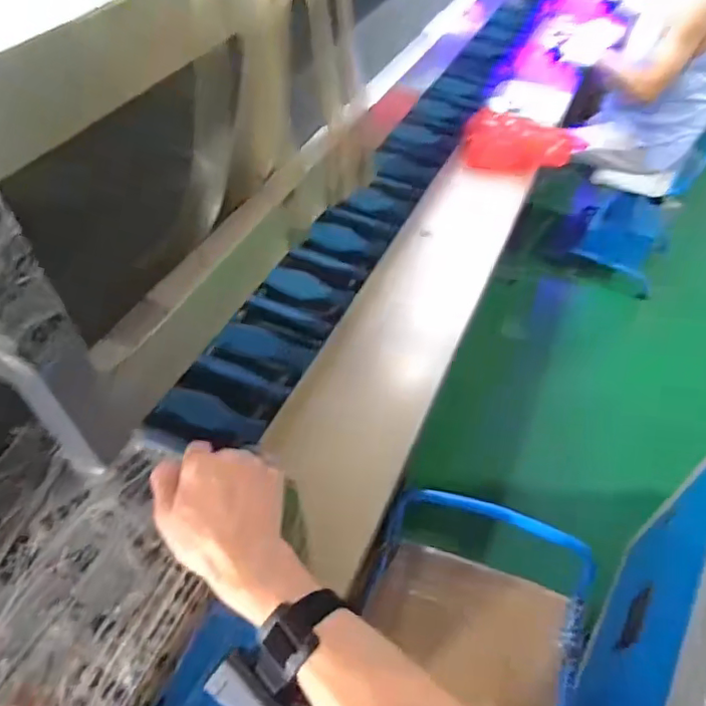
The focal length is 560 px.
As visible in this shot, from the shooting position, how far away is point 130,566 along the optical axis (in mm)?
435

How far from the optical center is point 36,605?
418mm

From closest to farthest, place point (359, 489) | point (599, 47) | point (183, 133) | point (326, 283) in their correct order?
point (183, 133)
point (359, 489)
point (326, 283)
point (599, 47)

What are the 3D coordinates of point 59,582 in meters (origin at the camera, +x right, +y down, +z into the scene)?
(-0.215, 0.169, 0.426)

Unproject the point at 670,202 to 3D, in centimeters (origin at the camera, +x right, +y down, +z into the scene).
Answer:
(116.9, -55.5, 200.2)

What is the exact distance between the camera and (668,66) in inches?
66.51

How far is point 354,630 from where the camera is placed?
1.188 feet

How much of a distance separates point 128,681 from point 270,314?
2.883 feet

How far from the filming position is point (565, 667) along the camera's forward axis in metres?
0.913

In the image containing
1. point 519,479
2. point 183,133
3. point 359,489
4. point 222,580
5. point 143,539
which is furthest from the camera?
point 519,479

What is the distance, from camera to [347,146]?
857 mm

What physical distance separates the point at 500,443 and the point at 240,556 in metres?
1.401

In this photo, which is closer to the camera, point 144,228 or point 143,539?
point 143,539

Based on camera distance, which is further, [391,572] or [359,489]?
[391,572]

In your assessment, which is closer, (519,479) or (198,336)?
(198,336)

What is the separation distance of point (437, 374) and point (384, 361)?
10.2cm

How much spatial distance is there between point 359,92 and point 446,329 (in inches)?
17.93

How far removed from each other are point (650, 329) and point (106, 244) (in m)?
1.342

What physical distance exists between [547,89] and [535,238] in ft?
2.671

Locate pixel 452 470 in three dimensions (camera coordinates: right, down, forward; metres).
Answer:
(0.309, 0.362, 1.727)

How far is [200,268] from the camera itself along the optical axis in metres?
0.659

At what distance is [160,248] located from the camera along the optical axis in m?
0.703

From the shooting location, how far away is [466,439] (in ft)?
5.683
